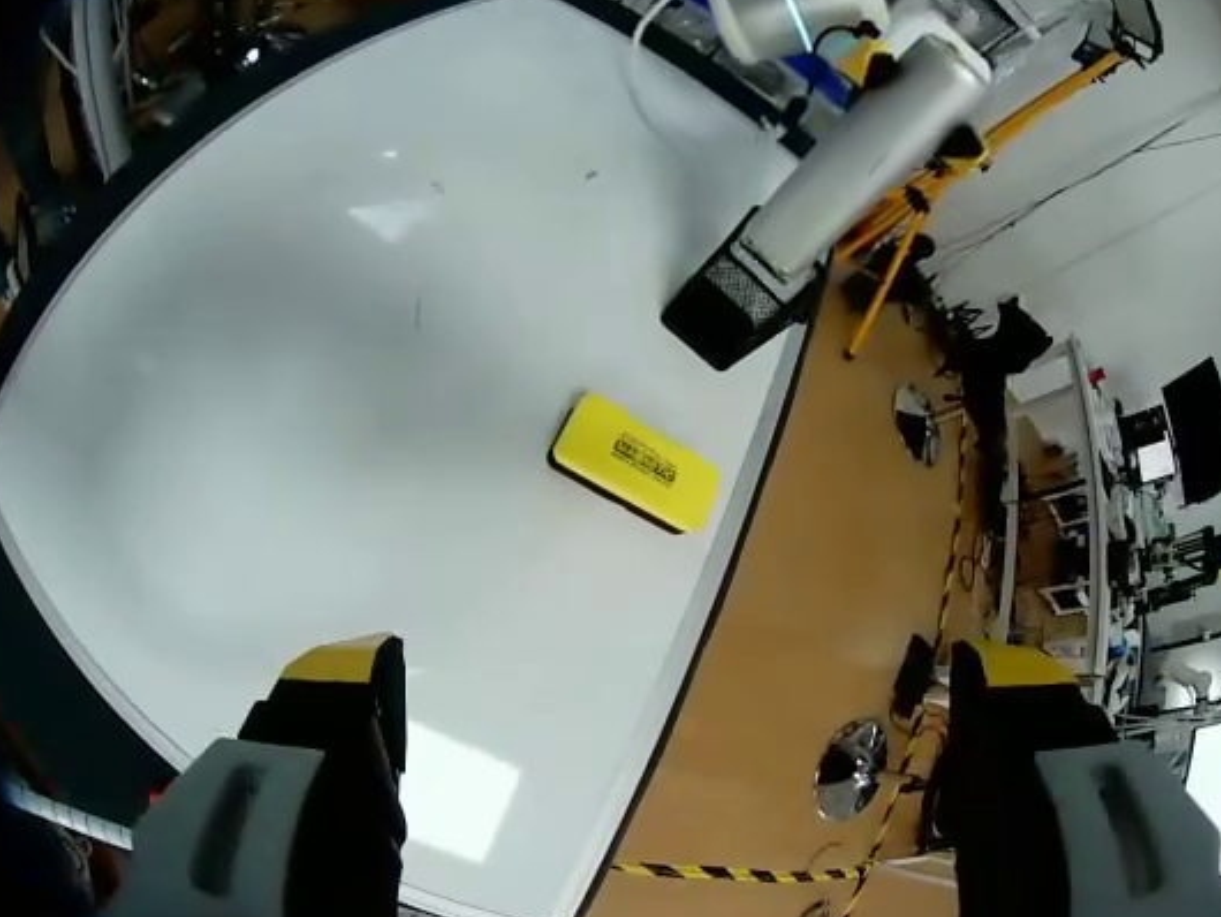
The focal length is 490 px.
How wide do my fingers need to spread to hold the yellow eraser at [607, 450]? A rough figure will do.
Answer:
I'd estimate 5 cm.
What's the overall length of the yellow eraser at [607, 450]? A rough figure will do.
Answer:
Around 11 cm long.
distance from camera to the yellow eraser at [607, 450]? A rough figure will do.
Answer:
That's 30 cm.
